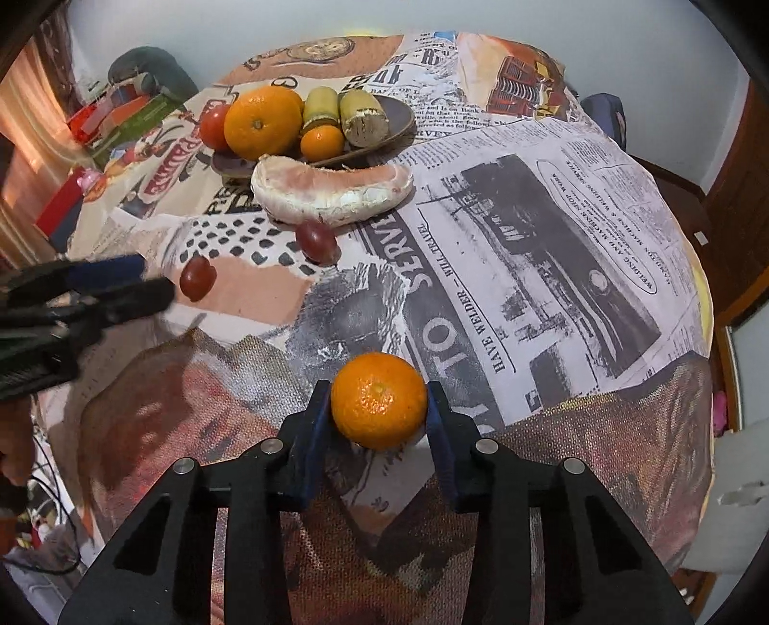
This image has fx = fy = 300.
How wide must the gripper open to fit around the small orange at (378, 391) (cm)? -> 3.5
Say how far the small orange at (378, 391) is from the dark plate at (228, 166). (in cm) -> 24.0
